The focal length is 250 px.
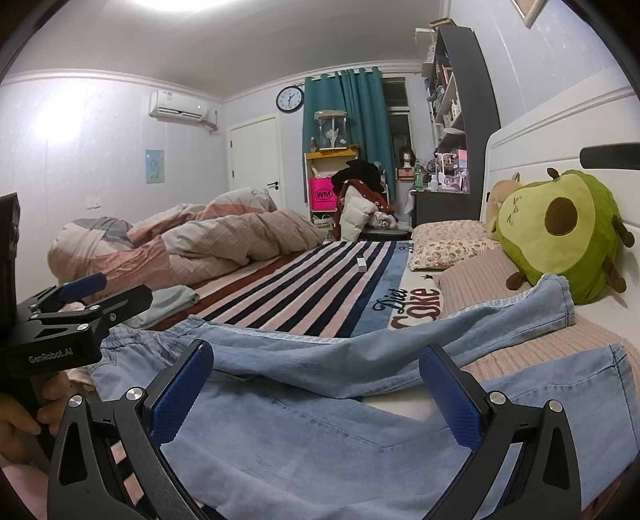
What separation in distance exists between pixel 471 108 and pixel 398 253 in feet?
3.44

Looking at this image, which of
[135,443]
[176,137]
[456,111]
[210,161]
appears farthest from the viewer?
[210,161]

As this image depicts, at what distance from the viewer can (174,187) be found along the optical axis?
8.602 ft

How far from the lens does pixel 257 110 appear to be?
3041mm

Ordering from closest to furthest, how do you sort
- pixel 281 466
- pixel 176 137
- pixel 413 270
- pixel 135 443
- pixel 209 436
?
pixel 135 443 → pixel 281 466 → pixel 209 436 → pixel 413 270 → pixel 176 137

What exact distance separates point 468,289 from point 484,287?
0.121ft

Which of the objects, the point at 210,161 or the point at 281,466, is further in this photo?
the point at 210,161

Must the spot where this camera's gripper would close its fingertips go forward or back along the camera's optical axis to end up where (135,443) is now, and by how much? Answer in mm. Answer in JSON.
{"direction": "back", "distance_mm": 86}

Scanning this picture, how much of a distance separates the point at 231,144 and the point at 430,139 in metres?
2.91

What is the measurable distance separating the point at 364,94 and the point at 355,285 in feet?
9.32

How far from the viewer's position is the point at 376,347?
0.33 m

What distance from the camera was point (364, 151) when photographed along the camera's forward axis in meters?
2.69

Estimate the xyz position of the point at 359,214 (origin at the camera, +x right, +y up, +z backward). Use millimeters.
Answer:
(368, 470, -1950)

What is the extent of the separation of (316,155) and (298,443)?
297.0 centimetres

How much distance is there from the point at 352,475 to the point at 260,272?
82.8 centimetres

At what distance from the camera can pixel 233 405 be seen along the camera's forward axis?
29.5 cm

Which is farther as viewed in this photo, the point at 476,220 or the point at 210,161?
the point at 210,161

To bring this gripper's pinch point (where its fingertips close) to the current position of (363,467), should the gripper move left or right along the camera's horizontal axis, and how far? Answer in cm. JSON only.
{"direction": "right", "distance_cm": 5.1}

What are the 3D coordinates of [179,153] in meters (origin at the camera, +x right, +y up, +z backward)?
(-1.768, 1.548, -2.596)

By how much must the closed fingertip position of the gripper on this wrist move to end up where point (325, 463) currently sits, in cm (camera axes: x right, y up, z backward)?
(1.1, -16.9, -7.7)

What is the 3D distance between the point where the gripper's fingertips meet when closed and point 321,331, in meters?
0.39

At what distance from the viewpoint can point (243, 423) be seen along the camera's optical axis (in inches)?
10.45

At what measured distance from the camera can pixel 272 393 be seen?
1.042 feet

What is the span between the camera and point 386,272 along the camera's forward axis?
32.66 inches

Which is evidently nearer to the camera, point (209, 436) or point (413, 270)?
point (209, 436)

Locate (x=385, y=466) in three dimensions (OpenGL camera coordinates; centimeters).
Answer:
(7.4, -20.1, -18.7)

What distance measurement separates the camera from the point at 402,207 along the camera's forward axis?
9.379 ft
